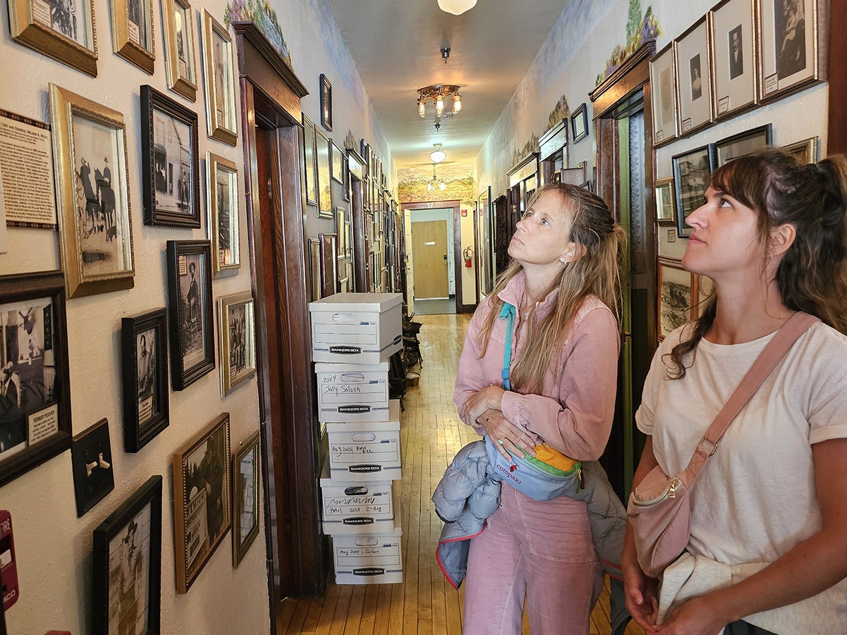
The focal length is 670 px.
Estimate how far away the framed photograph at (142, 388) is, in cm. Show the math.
Endpoints: (141, 313), (145, 445)
True size ≈ 26.3 cm
Size in the image = sqrt((145 - 141)^2 + (445 - 313)^2) = 132 px
Distance from the camera = focal length * true size / size in the image = 670 * 26.3 / 132 = 133.5 cm
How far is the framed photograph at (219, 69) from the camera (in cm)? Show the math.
Endpoints: (216, 20), (223, 141)
True size ≈ 35.8 cm
Size in the image = sqrt((223 - 216)^2 + (141 - 20)^2) = 121 px
Distance from the camera = focal length * true size / size in the image = 670 * 35.8 / 121 = 198.2 cm
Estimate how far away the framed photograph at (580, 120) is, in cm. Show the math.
Endpoints: (585, 103), (574, 142)
True size ≈ 25.0 cm
Size in the image = sqrt((585 - 574)^2 + (142 - 103)^2) = 41 px
Distance from the camera = focal length * true size / size in the image = 670 * 25.0 / 41 = 408.5 cm
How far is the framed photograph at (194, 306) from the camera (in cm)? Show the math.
Endpoints: (187, 240), (192, 383)
True size ≈ 35.3 cm
Size in the image = sqrt((192 - 187)^2 + (383 - 240)^2) = 143 px
Distance from the camera = focal length * true size / size in the image = 670 * 35.3 / 143 = 165.4 cm
